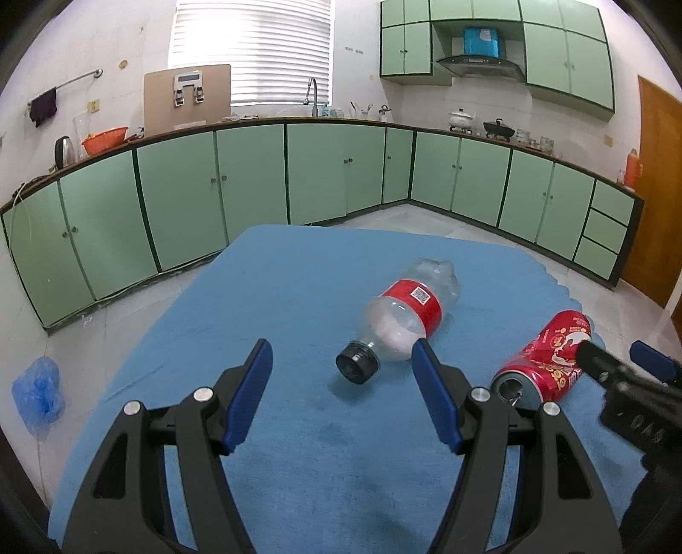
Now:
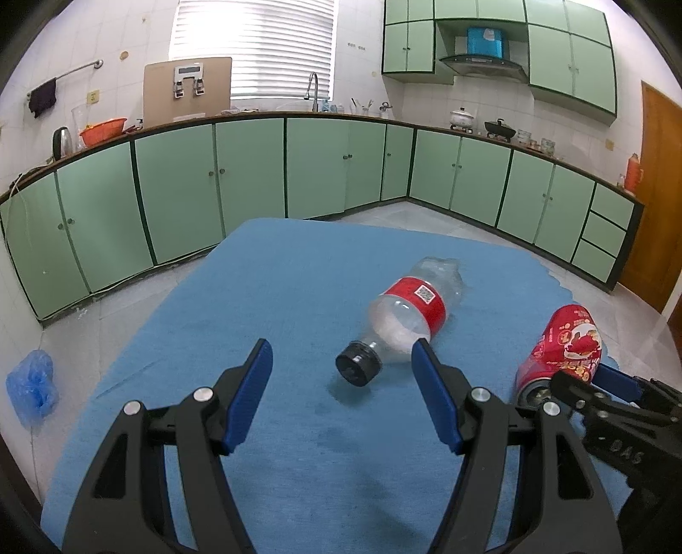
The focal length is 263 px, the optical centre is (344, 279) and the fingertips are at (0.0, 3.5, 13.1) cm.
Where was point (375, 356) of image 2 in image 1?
[373, 355]
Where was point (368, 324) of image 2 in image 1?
[366, 325]
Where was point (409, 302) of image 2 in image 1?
[405, 303]
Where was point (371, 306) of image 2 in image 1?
[369, 307]
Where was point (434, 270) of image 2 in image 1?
[429, 272]
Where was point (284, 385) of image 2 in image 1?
[284, 383]
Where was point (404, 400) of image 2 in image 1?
[402, 397]
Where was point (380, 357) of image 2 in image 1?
[378, 356]
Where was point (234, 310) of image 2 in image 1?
[236, 314]
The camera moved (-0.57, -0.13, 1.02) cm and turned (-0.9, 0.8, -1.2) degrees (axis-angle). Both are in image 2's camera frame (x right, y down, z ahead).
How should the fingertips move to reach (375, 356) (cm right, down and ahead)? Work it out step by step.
Match in image 1: (373, 355)
Lens distortion: small
Without the rotation = (373, 355) rotated by (0.9, -0.8, 1.2) degrees = (368, 351)
Disparity in x = 368 - 375 = -7 px, too small to triangulate
Depth ≈ 17.5 cm
Right of the camera ≈ 2.1 cm
Down from the camera ≈ 5.4 cm
Offset = (right, down, depth) - fingertips = (2.1, 5.4, 17.5) - (0.0, 3.5, 13.1) = (2.1, 1.9, 4.4) cm
Between the fingers? no
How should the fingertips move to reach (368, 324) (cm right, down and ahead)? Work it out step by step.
Match in image 1: (366, 325)
Lens distortion: small
Without the rotation = (366, 325) rotated by (0.9, -0.8, 1.2) degrees = (361, 321)
Disparity in x = 361 - 368 = -7 px, too small to triangulate
Depth ≈ 19.9 cm
Right of the camera = (x - centre x) * depth / focal length = (368 - 344) * 19.9 / 263 = 1.8 cm
Down from the camera = (y - centre y) * depth / focal length = (324 - 279) * 19.9 / 263 = 3.4 cm
Offset = (right, down, depth) - fingertips = (1.8, 3.4, 19.9) - (0.0, 3.5, 13.1) = (1.8, -0.1, 6.8) cm
Between the fingers? no
